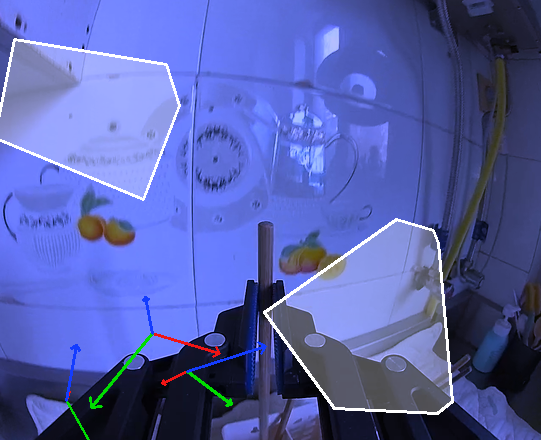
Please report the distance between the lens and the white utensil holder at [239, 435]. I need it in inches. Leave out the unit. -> 7.8
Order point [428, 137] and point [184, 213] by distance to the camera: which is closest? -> point [184, 213]
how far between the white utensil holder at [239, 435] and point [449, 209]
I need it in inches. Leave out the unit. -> 16.7
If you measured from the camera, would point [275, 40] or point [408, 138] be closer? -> point [275, 40]
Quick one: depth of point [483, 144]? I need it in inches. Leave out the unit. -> 16.3
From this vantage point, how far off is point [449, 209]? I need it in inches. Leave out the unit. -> 13.8
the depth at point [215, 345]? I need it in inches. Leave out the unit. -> 3.0
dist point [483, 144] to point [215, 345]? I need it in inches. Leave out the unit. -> 24.5
